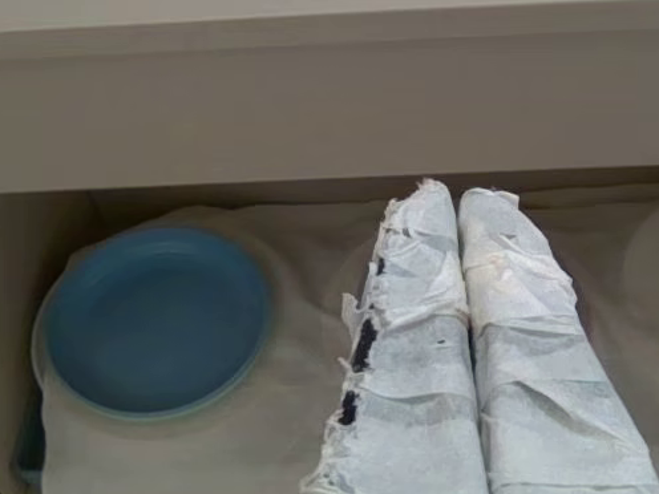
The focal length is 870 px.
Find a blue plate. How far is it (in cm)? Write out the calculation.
Pixel: (161, 302)
Endpoints: (45, 324), (267, 324)
Apparent size = 267 - 45 = 222 px
Actual size ≈ 19.4 cm
Depth = focal length * actual size / apparent size = 870 * 19.4 / 222 = 76.0 cm
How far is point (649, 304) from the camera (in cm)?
77.8
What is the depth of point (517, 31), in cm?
35.8
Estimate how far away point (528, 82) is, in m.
0.381
